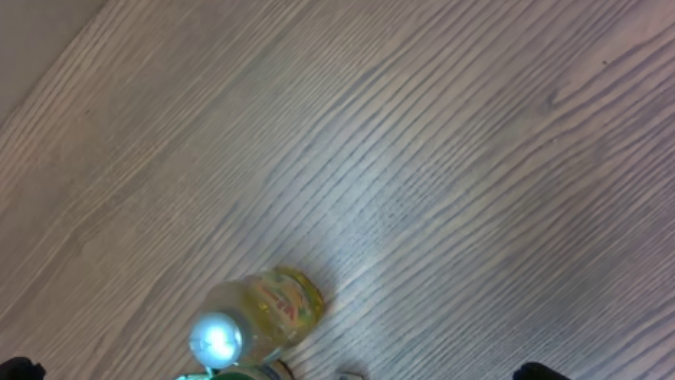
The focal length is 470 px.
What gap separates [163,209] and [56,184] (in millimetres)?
128

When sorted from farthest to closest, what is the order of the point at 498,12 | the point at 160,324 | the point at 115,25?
1. the point at 115,25
2. the point at 160,324
3. the point at 498,12

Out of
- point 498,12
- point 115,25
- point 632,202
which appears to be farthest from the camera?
point 115,25

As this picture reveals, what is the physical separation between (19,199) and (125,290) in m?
0.161

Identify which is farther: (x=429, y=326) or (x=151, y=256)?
(x=151, y=256)

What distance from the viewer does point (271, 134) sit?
420mm

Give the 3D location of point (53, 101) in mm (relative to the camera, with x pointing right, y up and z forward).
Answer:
(-297, 93, 463)

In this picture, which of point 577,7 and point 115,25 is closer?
point 577,7

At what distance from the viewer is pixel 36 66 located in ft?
1.490

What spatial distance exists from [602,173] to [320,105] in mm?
226

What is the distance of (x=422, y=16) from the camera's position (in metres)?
0.406

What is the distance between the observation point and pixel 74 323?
44.0 centimetres

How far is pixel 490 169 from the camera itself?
387mm

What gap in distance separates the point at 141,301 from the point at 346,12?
0.327 m

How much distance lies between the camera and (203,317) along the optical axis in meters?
0.249

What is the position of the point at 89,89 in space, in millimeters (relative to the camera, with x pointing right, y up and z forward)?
(-253, 103, 456)

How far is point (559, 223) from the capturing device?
14.75 inches

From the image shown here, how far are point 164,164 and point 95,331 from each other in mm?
182

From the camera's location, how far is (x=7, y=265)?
459 mm

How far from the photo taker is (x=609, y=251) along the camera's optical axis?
36.7cm

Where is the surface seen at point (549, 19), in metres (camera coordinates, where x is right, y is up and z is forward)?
(0.163, 0.133, 0.389)

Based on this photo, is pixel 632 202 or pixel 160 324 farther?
pixel 160 324

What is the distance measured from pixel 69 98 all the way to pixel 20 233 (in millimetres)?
153
